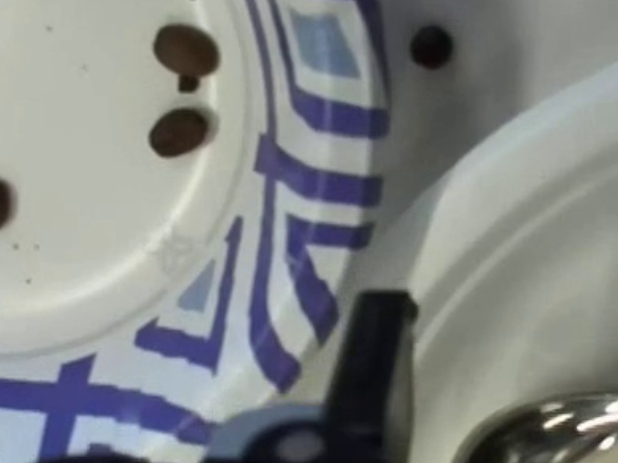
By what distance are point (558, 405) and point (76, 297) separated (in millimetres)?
92

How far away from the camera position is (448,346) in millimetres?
208

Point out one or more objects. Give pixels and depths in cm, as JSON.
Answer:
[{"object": "patterned bowl", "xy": [3, 11], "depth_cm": 21.6}, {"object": "white plate", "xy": [591, 240], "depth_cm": 20.4}]

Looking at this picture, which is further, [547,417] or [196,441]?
[547,417]

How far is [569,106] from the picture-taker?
0.623 ft

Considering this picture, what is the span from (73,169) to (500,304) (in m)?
0.081

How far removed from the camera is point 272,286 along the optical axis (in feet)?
0.609

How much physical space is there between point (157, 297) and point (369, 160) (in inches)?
2.33

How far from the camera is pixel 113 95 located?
0.710 feet

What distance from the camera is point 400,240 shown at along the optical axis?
20.3 cm

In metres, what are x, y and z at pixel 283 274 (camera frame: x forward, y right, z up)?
(0.184, -0.003, -0.007)

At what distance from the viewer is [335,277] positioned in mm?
182

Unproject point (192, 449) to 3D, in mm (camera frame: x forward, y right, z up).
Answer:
(191, -18, -35)

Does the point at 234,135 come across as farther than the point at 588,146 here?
Yes

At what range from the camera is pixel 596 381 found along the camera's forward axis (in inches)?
8.45

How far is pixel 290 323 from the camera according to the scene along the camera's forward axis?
18.4 centimetres

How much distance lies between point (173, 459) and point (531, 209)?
0.236 ft
